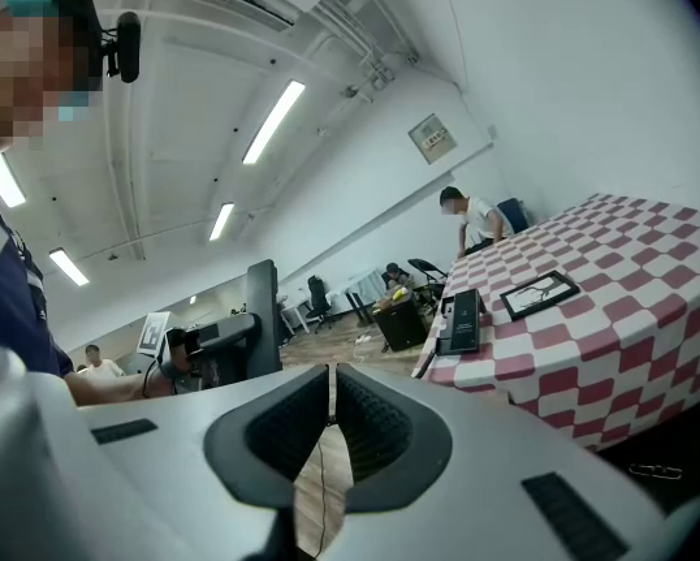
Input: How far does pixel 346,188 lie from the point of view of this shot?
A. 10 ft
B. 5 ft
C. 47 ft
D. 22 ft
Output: A
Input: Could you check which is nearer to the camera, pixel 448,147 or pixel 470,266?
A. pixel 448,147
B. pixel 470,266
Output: B
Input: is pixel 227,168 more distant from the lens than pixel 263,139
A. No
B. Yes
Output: B
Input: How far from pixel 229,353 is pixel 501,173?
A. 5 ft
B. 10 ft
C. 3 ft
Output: B
